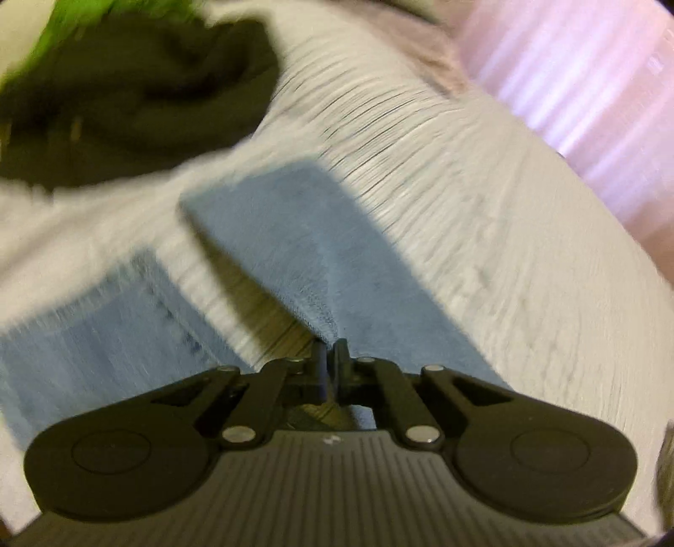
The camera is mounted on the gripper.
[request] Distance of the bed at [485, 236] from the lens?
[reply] 362 mm
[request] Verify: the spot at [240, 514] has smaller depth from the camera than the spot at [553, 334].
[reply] Yep
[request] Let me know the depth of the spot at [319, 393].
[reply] 95 mm
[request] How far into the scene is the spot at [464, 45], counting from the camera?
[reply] 1130 mm
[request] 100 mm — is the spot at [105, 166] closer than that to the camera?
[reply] Nope
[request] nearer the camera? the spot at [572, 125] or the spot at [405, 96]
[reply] The spot at [405, 96]
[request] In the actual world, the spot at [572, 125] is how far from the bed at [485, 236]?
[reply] 1309 mm
